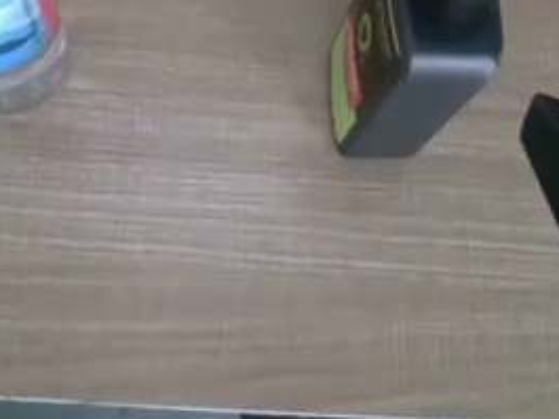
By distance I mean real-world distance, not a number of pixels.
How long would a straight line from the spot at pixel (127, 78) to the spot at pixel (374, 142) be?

11.7 centimeters.

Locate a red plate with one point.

No red plate in this image.

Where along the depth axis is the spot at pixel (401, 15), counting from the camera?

23.0 centimeters.

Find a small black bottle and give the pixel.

(418, 47)

